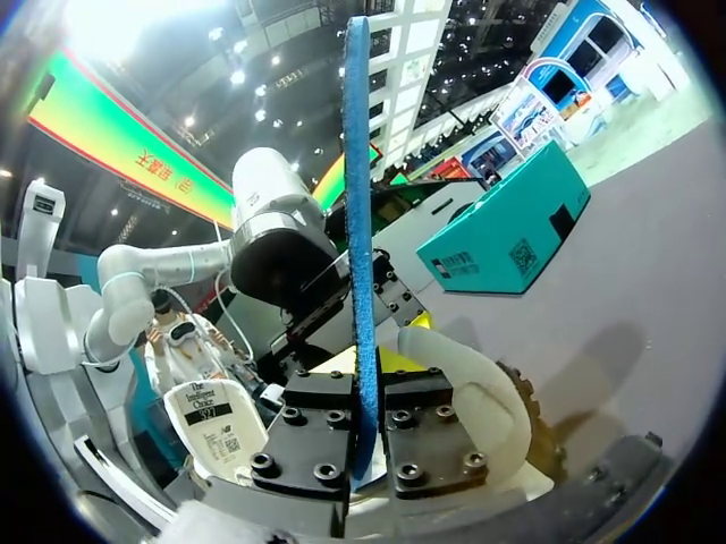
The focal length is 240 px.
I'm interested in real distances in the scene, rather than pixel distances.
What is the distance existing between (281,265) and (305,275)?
0.023m

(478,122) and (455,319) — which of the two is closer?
(455,319)

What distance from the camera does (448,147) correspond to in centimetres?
737.8

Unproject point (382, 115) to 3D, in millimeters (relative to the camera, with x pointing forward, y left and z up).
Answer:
(6698, -460, 4691)

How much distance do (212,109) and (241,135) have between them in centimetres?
115.0

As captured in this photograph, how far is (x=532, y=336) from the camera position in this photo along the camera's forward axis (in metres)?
0.200

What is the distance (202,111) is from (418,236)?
558.8 centimetres

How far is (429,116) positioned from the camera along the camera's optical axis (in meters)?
7.058

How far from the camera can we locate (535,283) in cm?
28.4

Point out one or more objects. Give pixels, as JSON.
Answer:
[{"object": "shoe", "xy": [467, 397]}]

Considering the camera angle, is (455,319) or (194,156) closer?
(455,319)

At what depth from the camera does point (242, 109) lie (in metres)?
4.410

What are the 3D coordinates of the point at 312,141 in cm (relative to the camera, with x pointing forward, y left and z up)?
(642.4, 166.9, 359.0)

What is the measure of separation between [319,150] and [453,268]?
7.265 m

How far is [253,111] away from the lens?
4644mm

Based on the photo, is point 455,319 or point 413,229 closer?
point 455,319

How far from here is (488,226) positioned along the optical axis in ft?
0.982

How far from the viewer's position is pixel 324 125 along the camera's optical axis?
6.276 m
